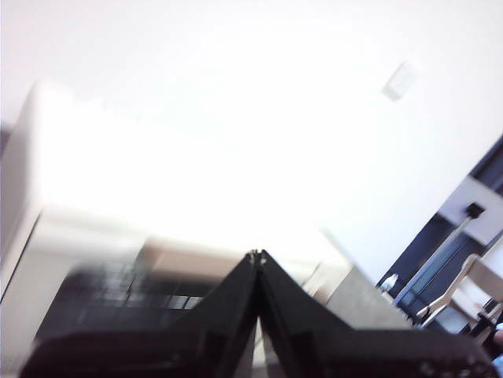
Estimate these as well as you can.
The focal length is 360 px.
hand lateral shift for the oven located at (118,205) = 10 centimetres to the left
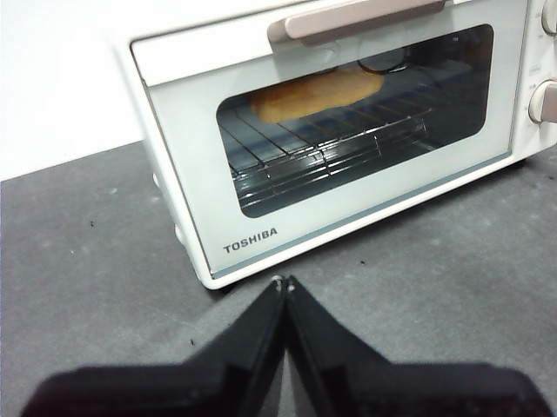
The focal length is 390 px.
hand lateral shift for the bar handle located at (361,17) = 4 centimetres to the right
